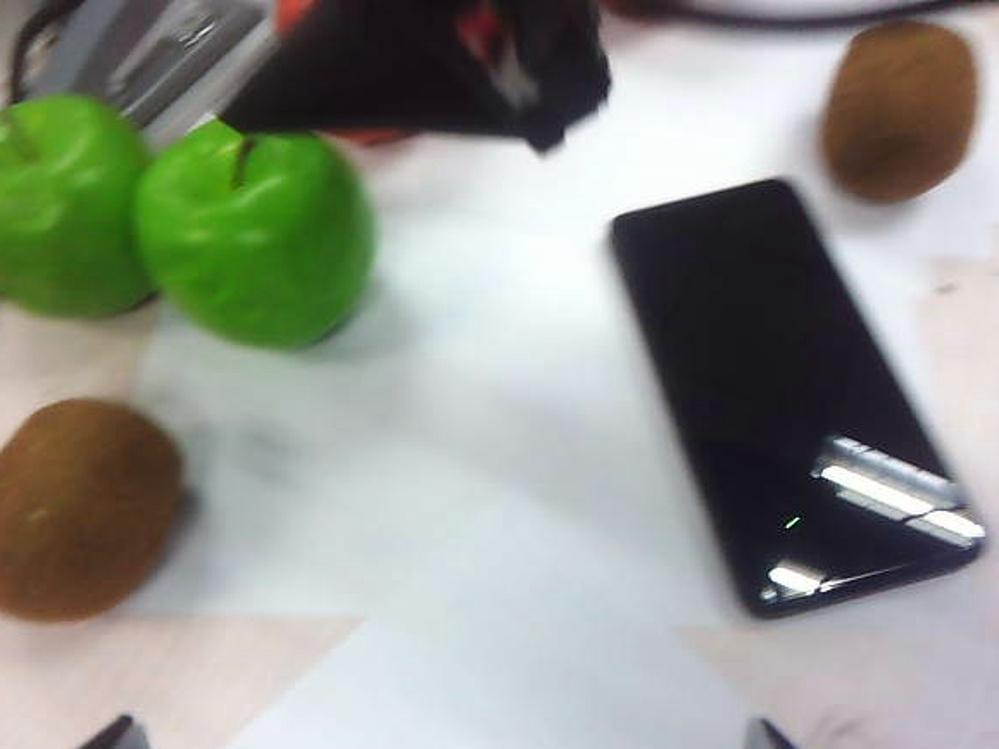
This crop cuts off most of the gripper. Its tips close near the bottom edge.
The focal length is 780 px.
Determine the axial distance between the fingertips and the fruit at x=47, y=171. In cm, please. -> Around 20.6 cm to go.
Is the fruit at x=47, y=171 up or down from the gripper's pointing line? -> You'd move up.
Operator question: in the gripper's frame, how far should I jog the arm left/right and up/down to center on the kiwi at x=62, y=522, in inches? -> Move the gripper 4.8 in left and 2.3 in down.
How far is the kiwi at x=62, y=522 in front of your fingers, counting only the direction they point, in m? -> Around 0.118 m forward.
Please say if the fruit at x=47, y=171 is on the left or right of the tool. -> Confirmed: left.
